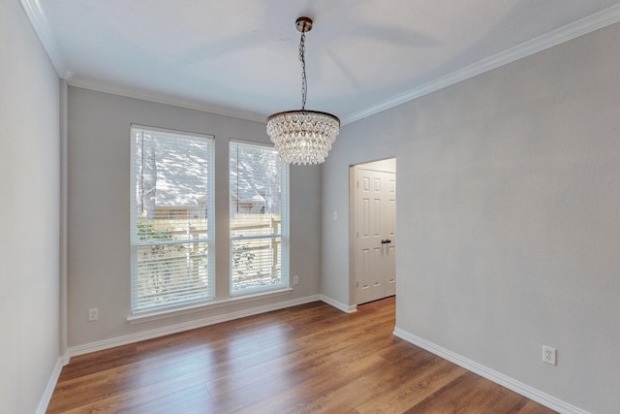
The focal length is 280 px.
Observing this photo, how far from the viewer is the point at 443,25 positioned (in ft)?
6.34

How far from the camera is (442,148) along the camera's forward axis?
275 centimetres

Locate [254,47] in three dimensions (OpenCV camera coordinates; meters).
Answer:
(-0.44, -1.26, 2.21)

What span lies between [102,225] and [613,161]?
4.18m

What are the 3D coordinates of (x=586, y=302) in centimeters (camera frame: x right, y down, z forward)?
(186, 65, 189)

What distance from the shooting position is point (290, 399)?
6.87ft

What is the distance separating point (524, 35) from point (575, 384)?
2475 millimetres

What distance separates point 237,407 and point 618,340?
2.54 meters

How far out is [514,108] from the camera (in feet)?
7.34

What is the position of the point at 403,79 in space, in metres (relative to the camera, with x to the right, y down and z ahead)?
(0.92, -1.25, 2.75)

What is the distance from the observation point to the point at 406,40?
2.10 metres

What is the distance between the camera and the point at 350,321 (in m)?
3.55

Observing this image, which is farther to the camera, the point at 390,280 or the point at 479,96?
the point at 390,280

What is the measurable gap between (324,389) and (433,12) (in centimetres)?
281

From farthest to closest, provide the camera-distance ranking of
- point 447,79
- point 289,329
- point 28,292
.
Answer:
point 289,329 > point 447,79 > point 28,292

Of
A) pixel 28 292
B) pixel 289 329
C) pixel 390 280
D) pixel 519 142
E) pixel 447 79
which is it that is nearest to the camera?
pixel 28 292

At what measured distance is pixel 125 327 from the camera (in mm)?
2953

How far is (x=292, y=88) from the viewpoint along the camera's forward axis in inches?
117

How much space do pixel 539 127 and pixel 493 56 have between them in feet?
2.28

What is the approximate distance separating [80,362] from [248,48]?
318 cm

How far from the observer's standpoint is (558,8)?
1.76 metres

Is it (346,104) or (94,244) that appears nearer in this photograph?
(94,244)
